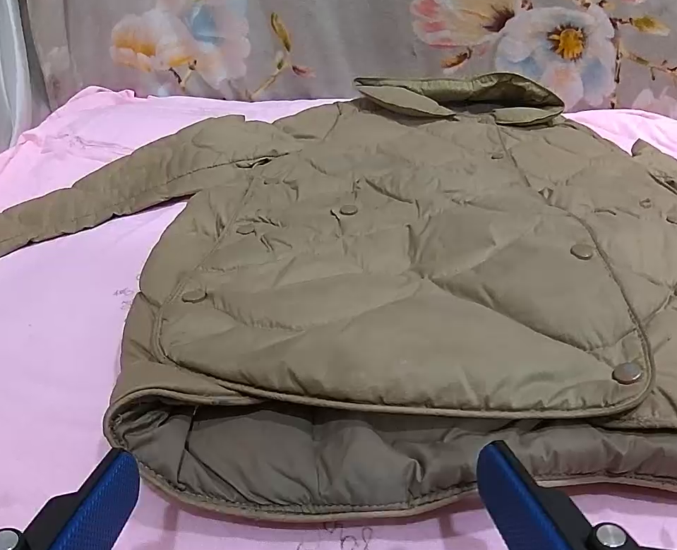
> Distance from camera: which is greater, the olive quilted jacket near x=447, y=288 or point x=396, y=517? Not visible? Then just say 'not visible'.
The olive quilted jacket near x=447, y=288.
